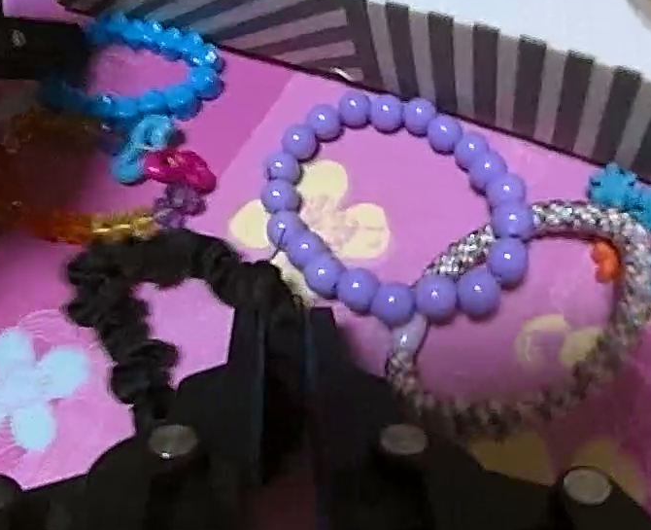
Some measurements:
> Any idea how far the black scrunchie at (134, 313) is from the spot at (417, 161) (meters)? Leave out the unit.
0.084
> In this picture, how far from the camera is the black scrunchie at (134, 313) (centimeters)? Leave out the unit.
14.7
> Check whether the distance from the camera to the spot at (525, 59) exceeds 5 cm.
Yes.
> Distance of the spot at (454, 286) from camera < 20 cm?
Yes.
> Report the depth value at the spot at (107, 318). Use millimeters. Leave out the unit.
144
